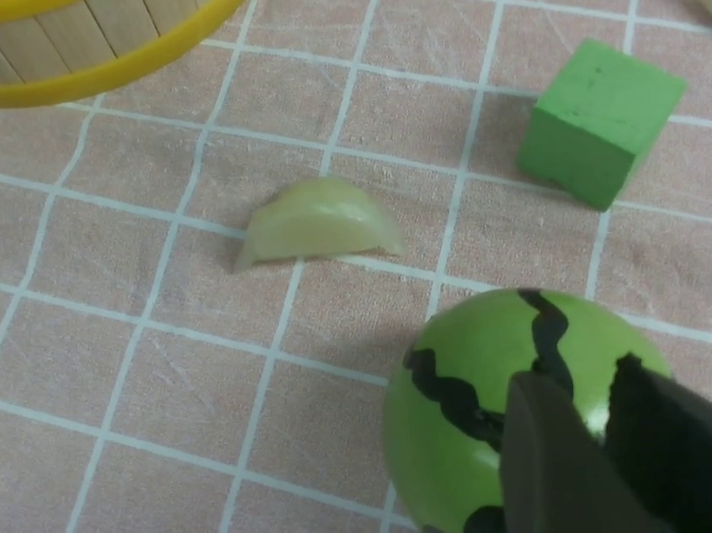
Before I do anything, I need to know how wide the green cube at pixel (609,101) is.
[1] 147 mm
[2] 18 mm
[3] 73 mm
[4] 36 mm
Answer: [4] 36 mm
